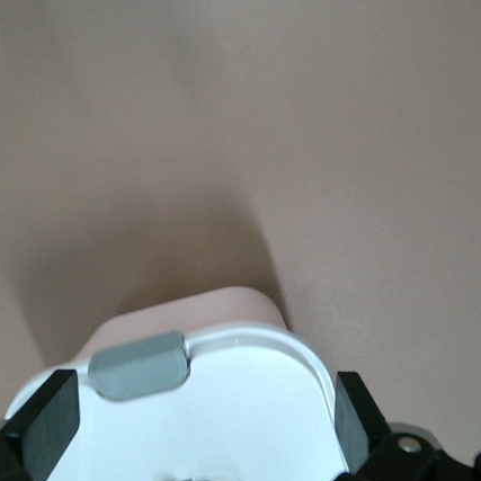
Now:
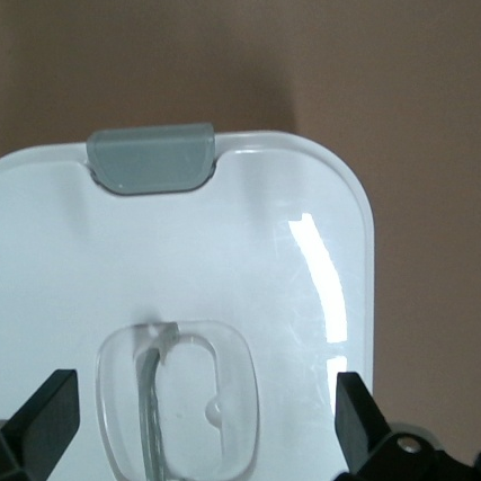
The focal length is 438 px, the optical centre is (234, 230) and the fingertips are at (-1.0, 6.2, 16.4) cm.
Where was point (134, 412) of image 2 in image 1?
out of view
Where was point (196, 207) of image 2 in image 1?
[183, 399]
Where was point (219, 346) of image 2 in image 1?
out of view
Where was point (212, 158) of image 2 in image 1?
[185, 361]
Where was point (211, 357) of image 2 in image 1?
out of view
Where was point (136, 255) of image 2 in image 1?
[145, 439]
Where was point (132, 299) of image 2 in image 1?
[150, 469]
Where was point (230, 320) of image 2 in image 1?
[232, 469]
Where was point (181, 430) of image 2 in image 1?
out of view
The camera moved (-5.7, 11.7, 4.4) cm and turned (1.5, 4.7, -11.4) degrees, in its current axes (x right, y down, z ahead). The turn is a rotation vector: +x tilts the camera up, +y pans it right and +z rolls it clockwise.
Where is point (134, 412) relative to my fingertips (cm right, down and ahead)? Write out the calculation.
In image 1: out of view, so can't triangulate
Estimated depth ≈ 26.8 cm
Right of the camera ≈ -6.2 cm
Down from the camera ≈ 11.3 cm
From the fingertips = (right, down, depth) - fingertips = (-6.2, 11.3, 26.8) - (-1.0, 6.2, 16.4) = (-5.2, 5.1, 10.4) cm
Would closing now pinch that exact spot? no
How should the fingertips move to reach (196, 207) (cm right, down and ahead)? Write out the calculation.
In image 1: (183, 399)
Lens distortion: small
Without the rotation = (183, 399) rotated by (-1.5, -4.7, 11.4) degrees = (111, 398)
Disparity in y = 398 - 207 = 191 px
Pixels from centre = 398 - 230 = 168 px
Depth = (focal length × move down - pixels from centre × move ahead) / disparity = (438 × 11.7 - 168 × 4.4) / 191 = (5124.6 - 739.2) / 191 = 4385.4 / 191 = 23.0 cm
Right of the camera = (x - centre x) × depth / focal length = (196 - 234) × 23.0 / 438 = -2.0 cm
Down from the camera = (y - centre y) × depth / focal length = (207 - 230) × 23.0 / 438 = -1.2 cm
From the fingertips = (right, down, depth) - fingertips = (-2.0, -1.2, 23.0) - (-1.0, 6.2, 16.4) = (-1.0, -7.4, 6.6) cm
Would closing now pinch that exact spot? no
